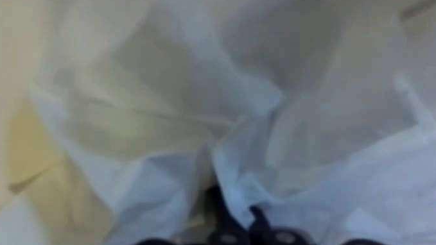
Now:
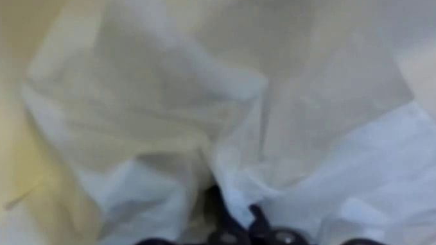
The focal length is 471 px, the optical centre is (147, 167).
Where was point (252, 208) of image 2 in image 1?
moved
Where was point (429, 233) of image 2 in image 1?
out of view
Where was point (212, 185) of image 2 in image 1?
moved
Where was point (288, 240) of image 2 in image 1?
on the gripper
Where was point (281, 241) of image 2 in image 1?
on the gripper
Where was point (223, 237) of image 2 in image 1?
on the gripper
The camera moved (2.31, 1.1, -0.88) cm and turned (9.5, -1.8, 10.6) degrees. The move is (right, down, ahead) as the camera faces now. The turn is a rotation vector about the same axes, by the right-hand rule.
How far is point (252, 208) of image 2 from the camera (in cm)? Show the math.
Same point in image 1: it moved, so can't triangulate
Estimated depth ~ 14.5 cm
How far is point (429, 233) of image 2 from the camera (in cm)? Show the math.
Same point in image 1: out of view, so can't triangulate
Estimated depth ~ 18.6 cm
